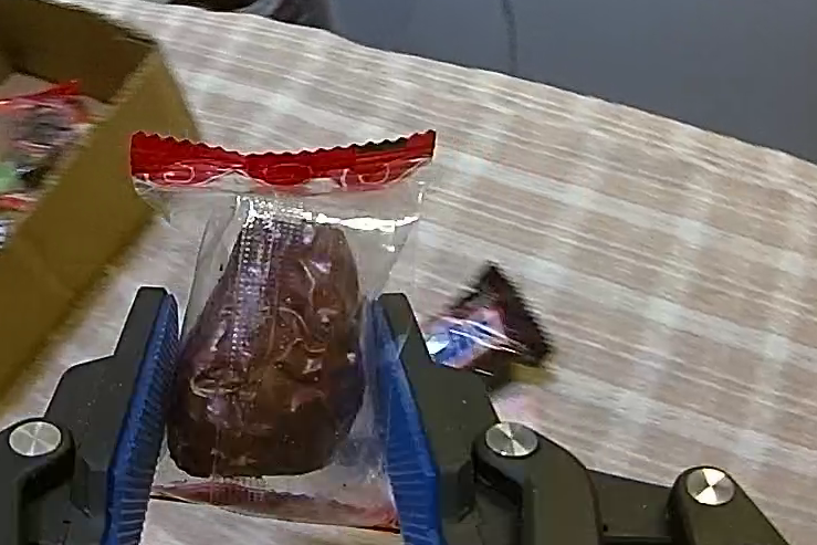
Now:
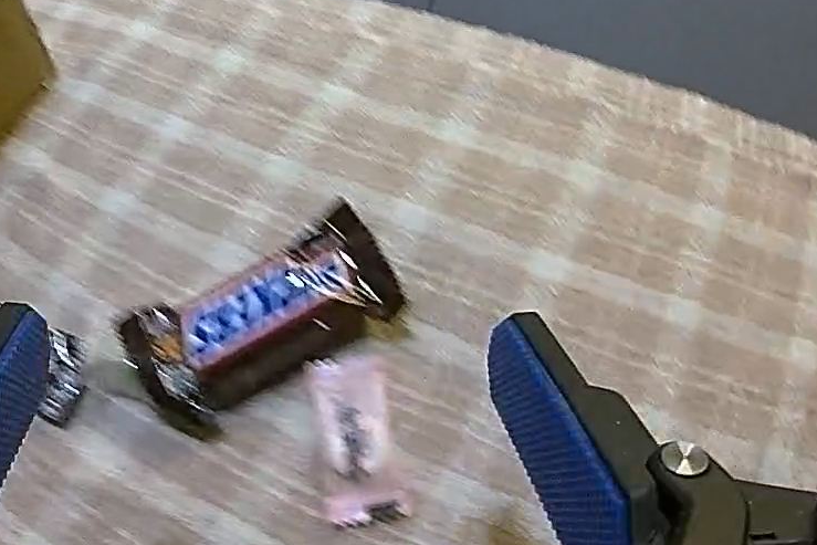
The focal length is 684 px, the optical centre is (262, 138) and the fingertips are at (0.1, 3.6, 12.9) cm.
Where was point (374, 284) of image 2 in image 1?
[522, 335]
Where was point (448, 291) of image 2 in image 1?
[582, 338]
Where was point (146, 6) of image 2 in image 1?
[283, 78]
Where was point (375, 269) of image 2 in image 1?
[522, 322]
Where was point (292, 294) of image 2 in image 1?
[458, 347]
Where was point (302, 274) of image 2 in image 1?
[462, 329]
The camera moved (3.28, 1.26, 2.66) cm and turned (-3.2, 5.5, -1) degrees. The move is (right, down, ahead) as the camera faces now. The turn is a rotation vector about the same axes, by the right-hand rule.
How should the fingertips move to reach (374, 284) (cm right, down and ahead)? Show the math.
In image 1: (522, 335)
Lens distortion: too large to triangulate
Estimated depth ≈ 19.2 cm
Right of the camera = (x − centre x) × depth ÷ focal length = (374 − 262) × 19.2 ÷ 684 = 3.1 cm
Down from the camera = (y − centre y) × depth ÷ focal length = (284 − 138) × 19.2 ÷ 684 = 4.1 cm
Offset = (right, down, depth) − fingertips = (3.1, 4.1, 19.2) − (0.1, 3.6, 12.9) = (3.0, 0.5, 6.3) cm
Between the fingers? no
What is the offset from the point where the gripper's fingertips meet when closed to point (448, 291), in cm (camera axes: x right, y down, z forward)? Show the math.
In image 1: (582, 338)
Lens distortion: too large to triangulate
Estimated depth ≈ 20.3 cm
Right of the camera ≈ 5.8 cm
Down from the camera ≈ 4.7 cm
Offset = (right, down, depth) − fingertips = (5.8, 4.7, 20.3) − (0.1, 3.6, 12.9) = (5.7, 1.1, 7.4) cm
Between the fingers? no
